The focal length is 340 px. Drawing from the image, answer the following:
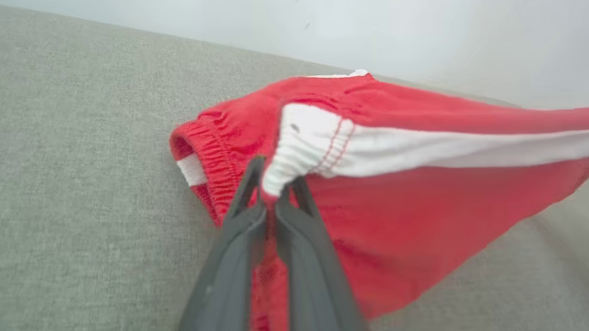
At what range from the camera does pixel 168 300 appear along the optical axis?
154mm

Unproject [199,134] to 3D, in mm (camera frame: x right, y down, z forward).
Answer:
(-52, -17, 179)

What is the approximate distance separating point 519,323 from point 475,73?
64.4cm

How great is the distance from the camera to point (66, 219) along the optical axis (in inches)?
6.25

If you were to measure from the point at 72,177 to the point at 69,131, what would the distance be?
39 millimetres

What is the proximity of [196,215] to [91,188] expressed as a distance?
0.060m

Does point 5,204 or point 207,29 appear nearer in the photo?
point 5,204

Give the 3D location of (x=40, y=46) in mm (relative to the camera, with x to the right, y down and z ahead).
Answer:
(-208, -98, 251)

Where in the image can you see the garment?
(233,121)

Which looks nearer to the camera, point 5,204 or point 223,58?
point 5,204

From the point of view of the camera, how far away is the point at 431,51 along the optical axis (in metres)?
0.670

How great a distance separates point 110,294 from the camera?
145mm

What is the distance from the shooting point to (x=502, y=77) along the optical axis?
775 millimetres

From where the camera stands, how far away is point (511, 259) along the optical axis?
276 millimetres

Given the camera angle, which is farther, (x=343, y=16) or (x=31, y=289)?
(x=343, y=16)

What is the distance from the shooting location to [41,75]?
0.736 feet

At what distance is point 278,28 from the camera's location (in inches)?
21.63

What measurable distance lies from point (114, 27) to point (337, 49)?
393mm
